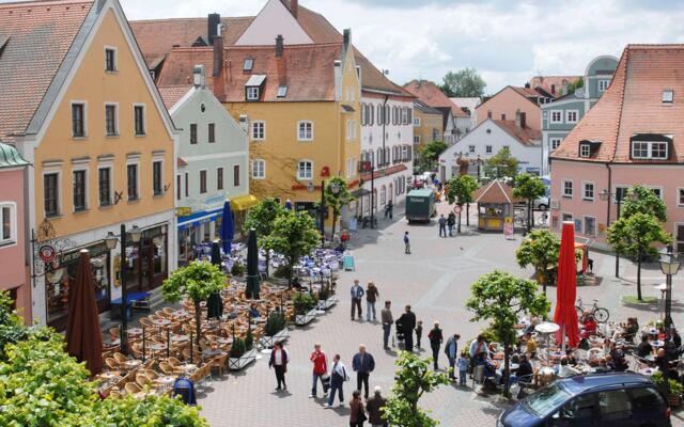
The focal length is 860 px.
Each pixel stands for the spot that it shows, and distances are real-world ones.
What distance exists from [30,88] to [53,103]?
115 centimetres

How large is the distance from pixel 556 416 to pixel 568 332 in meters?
7.19

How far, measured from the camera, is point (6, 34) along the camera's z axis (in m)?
30.4

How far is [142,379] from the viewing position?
22.1 metres

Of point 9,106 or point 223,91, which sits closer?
point 9,106

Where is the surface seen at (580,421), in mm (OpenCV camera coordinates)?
(4931, 4291, 17766)

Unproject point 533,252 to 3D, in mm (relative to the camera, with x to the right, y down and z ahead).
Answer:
(7196, 1463, 32281)

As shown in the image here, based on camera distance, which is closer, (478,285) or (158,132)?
(478,285)

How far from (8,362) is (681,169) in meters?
39.0

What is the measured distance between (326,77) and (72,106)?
28666 millimetres

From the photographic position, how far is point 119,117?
31797mm

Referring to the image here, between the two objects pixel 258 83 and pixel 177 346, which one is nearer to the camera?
pixel 177 346

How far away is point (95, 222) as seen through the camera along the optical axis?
30250 millimetres

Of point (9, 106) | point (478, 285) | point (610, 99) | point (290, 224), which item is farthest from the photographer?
point (610, 99)

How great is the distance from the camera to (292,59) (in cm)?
5700

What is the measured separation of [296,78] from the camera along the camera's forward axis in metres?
56.4

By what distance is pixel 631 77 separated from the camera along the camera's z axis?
5028cm

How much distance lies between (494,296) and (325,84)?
3538cm

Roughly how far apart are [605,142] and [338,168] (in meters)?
16.9

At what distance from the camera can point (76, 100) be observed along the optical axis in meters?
29.0

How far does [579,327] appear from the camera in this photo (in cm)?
2792

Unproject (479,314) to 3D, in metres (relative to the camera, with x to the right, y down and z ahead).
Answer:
(3.57, 2.62, 22.36)

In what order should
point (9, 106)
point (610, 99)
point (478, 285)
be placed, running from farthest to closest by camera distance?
point (610, 99)
point (9, 106)
point (478, 285)
